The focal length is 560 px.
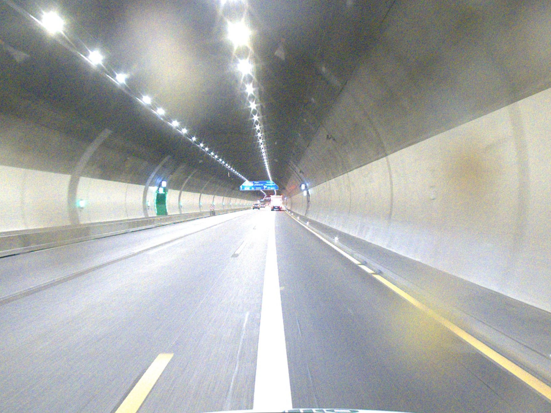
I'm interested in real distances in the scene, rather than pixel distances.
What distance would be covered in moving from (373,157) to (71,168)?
821 inches

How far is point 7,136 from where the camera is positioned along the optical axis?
81.7 feet

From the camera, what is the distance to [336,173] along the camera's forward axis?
33312 mm

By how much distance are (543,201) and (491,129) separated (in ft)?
6.97

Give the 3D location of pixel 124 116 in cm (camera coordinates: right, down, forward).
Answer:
(-949, -538, 3506)

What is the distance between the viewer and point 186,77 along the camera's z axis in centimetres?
3107

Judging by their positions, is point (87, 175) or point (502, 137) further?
point (87, 175)

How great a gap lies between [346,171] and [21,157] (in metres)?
16.3

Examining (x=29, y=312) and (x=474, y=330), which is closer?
(x=474, y=330)

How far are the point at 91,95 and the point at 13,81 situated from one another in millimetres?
6525

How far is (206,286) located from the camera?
10369 millimetres

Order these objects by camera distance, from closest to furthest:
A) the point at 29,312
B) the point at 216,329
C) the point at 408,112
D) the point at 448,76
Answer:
1. the point at 216,329
2. the point at 29,312
3. the point at 448,76
4. the point at 408,112

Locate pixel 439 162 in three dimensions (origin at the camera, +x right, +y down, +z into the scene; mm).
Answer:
(3991, -1027, 13413)

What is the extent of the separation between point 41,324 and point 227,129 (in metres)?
46.3

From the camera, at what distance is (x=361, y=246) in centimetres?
1951

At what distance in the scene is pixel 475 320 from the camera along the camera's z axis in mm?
7156

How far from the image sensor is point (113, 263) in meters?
14.0

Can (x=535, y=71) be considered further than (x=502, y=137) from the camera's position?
No

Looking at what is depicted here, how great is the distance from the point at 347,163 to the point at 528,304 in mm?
19881

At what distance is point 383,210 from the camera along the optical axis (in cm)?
2039

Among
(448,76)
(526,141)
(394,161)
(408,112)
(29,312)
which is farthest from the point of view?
(394,161)

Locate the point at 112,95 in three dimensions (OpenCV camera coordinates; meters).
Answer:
(-8.79, -5.74, 30.17)

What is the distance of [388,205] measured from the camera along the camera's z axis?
64.3ft
